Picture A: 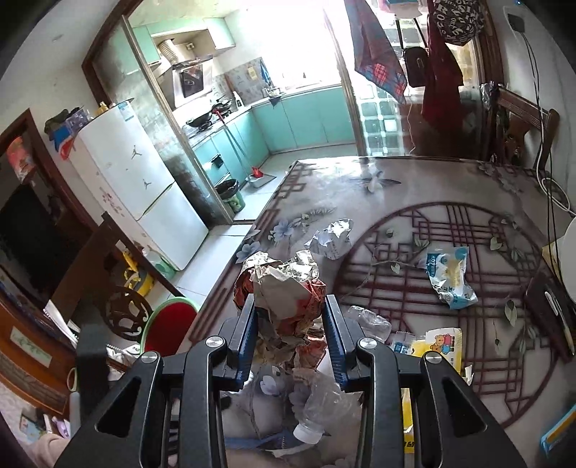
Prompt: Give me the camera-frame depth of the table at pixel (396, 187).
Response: Estimated at 454mm.

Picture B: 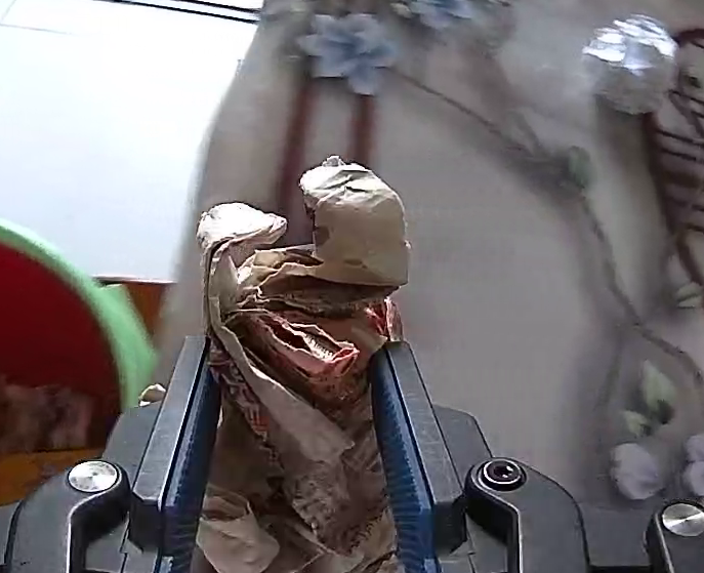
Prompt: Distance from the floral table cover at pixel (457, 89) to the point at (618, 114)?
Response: About 118mm, straight-line.

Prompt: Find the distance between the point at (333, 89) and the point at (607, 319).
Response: Somewhere around 187mm.

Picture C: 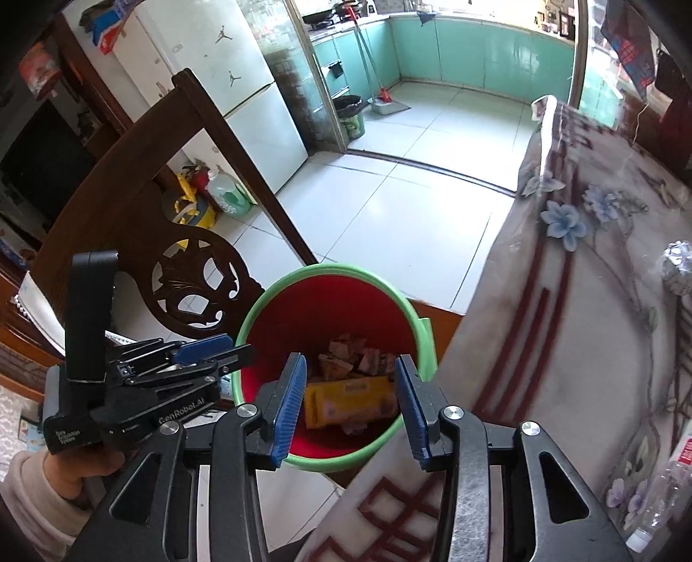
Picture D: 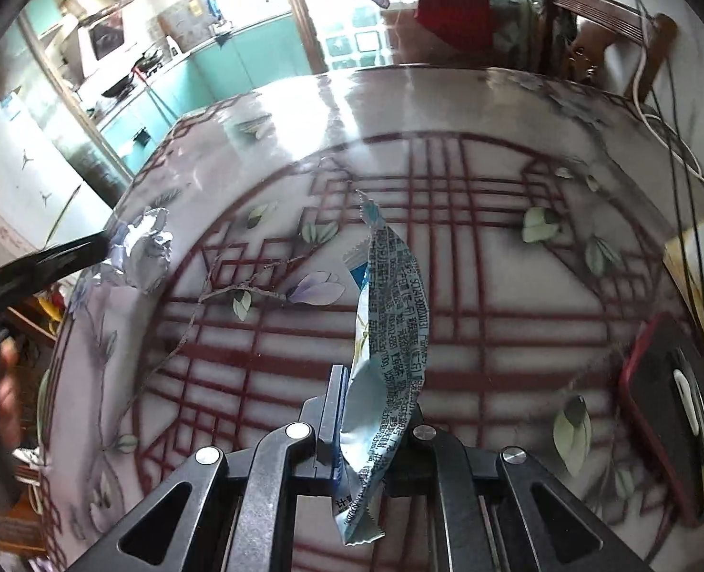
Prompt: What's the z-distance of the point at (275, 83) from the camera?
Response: I'd estimate 390mm.

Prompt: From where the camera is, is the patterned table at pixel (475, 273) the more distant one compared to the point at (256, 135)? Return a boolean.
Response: false

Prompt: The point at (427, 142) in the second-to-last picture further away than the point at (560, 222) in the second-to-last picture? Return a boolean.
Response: true

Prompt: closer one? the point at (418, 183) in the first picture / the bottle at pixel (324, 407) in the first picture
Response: The bottle at pixel (324, 407) in the first picture is closer to the camera.

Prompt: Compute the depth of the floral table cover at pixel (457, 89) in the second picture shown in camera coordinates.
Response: Somewhere near 347mm.

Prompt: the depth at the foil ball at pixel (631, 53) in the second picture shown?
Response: 344mm.

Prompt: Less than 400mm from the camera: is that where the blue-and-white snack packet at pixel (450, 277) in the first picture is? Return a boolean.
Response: true

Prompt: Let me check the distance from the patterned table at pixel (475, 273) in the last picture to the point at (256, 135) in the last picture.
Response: The distance is about 288mm.

